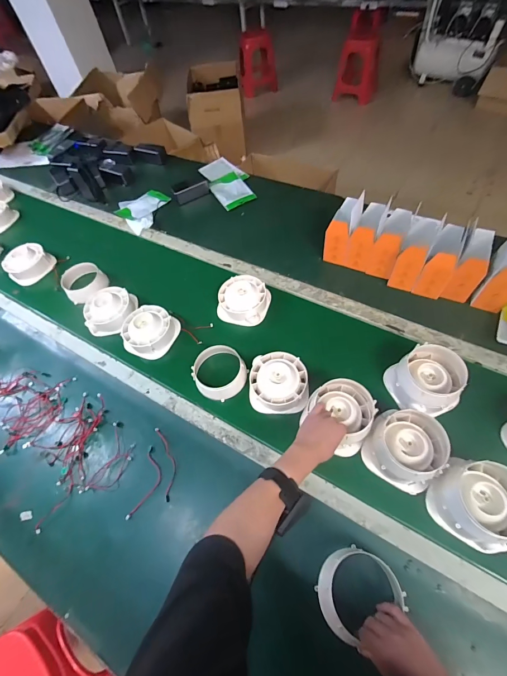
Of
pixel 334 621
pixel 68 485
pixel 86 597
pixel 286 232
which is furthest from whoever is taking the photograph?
pixel 286 232

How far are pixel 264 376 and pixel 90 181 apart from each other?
961 millimetres

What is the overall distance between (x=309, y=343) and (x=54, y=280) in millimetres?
841

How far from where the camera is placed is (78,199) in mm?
1204

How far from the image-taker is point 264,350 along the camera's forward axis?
2.656 ft

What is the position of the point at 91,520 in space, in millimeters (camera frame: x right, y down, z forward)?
(-323, 363, 624)

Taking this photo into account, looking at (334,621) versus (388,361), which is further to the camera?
(388,361)

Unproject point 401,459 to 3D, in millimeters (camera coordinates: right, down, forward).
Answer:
(273, 224, 579)

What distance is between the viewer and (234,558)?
1.228 feet

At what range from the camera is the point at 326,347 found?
2.565ft

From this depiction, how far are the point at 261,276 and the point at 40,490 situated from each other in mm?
732

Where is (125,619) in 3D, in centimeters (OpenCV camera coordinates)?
(-21.7, 47.9, 53.5)

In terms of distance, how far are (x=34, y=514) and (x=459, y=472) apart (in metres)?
0.819

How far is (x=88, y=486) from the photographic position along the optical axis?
658 millimetres

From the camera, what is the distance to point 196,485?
0.645m

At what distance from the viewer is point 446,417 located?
0.730 metres

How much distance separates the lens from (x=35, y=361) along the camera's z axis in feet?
2.775

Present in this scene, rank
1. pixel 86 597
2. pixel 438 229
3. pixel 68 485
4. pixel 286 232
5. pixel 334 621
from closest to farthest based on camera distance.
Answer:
pixel 334 621 < pixel 86 597 < pixel 68 485 < pixel 438 229 < pixel 286 232

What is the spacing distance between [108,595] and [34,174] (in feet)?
5.161

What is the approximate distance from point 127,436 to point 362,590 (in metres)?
0.540

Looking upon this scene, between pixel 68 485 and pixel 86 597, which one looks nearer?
pixel 86 597

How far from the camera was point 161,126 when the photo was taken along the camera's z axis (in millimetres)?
1881

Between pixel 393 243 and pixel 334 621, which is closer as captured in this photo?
pixel 334 621
